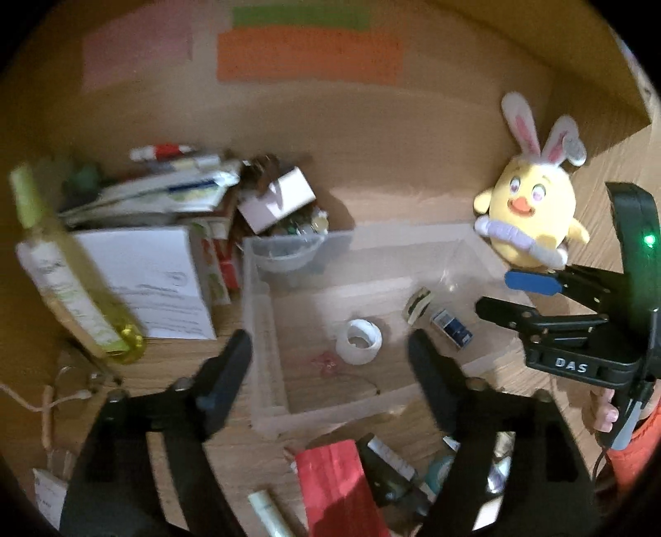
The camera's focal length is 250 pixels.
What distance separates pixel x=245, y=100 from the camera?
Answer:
8.7 inches.
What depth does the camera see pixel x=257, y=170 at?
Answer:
9.9 inches.
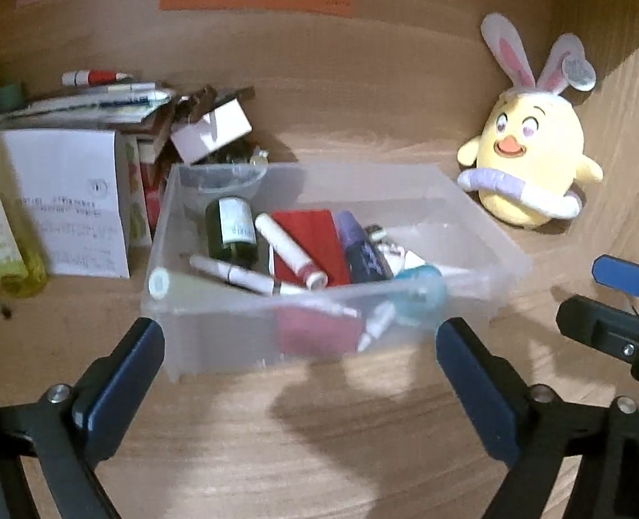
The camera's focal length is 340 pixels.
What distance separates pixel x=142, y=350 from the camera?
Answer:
3.5 inches.
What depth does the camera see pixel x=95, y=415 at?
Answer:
2.4 inches.
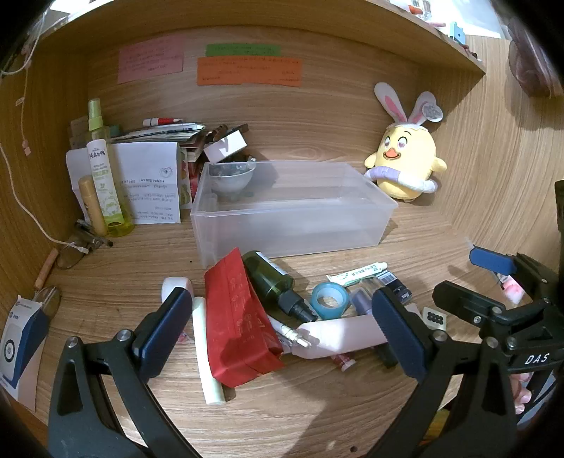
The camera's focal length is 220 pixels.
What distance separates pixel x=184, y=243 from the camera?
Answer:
11.2 inches.
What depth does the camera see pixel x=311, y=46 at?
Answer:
12.8 inches.
